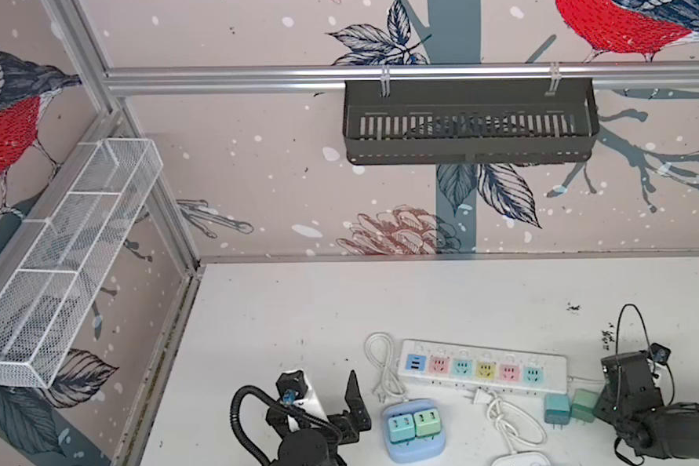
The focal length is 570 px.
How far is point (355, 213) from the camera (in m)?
1.196
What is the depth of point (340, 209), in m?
1.187
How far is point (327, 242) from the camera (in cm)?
125.8
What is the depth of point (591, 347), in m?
1.088
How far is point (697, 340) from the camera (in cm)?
108.1
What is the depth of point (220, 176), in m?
1.123
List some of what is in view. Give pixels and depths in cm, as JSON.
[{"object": "teal charger", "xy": [401, 427], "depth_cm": 89.4}, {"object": "blue square power strip", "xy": [427, 449], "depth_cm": 93.1}, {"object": "teal charger near strip", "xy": [558, 409], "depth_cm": 97.0}, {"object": "green charger", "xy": [424, 423], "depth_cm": 90.4}, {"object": "white square strip cable", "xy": [515, 425], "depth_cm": 96.7}, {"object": "black hanging basket", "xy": [393, 122], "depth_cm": 108.1}]
